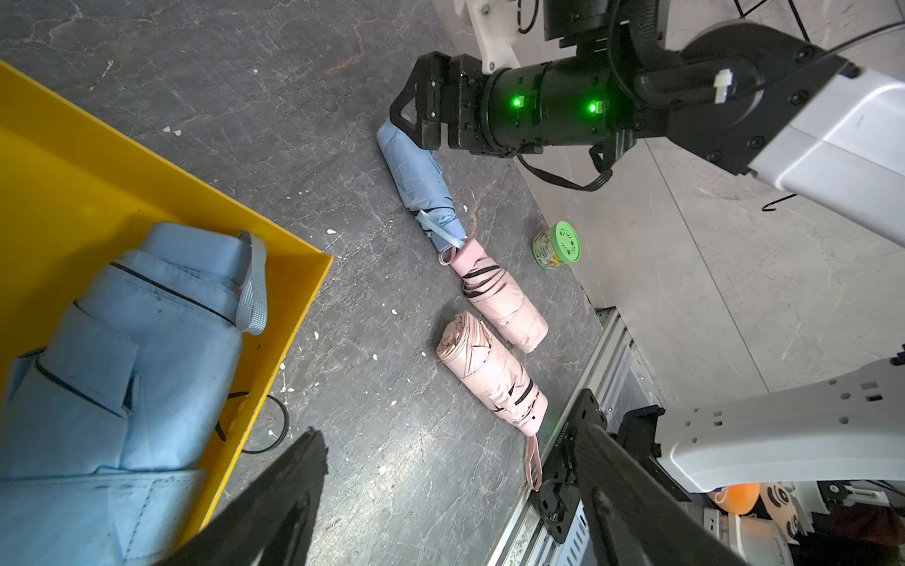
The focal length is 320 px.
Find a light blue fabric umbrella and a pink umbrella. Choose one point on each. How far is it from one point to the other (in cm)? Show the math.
Light blue fabric umbrella: at (416, 171), depth ≈ 37.2 cm
Pink umbrella: at (473, 352), depth ≈ 35.1 cm
Gap across the image ≈ 20.4 cm
Depth gap = 37.2 - 35.1 = 2.1 cm
Distance = √(gap across the image² + depth gap²) = √(20.4² + 2.1²) = 20.5 cm
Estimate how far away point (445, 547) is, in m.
0.318
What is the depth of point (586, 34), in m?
0.194
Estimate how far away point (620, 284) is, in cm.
65.4
